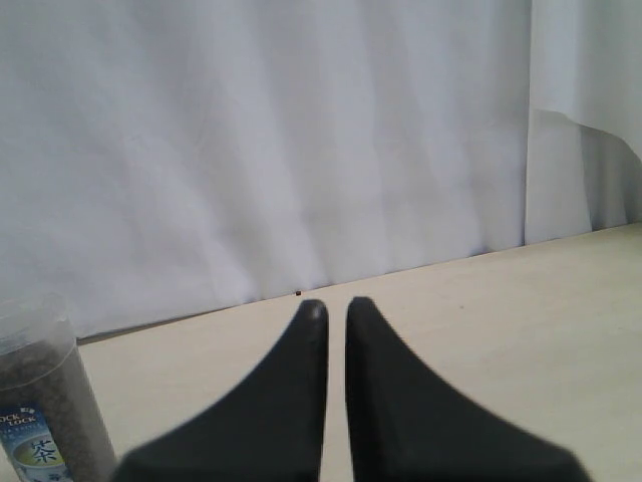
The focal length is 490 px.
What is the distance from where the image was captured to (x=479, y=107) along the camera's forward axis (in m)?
0.658

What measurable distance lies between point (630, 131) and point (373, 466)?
709 millimetres

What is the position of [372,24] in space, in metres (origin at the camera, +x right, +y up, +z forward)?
(0.064, 0.239, 0.606)

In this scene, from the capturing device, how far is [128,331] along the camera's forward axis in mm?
700

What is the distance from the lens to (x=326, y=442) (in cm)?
43.3

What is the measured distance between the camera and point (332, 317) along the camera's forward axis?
0.635 metres

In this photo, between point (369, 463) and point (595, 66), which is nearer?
point (369, 463)

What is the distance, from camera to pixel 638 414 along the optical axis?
1.327ft

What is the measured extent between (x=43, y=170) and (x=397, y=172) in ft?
1.488

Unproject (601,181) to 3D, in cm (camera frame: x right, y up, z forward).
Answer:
(40.1, 5.6, 71.1)

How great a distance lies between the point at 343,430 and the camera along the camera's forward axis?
44.3cm

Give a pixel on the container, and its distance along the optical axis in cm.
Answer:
[43,403], 37.1 cm

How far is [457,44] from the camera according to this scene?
24.66 inches

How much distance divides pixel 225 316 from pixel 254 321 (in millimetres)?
52

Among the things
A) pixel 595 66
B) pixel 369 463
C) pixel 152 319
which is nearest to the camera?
pixel 369 463

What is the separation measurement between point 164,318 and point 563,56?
639mm

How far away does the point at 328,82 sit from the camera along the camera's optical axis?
2.048ft

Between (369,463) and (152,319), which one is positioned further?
(152,319)
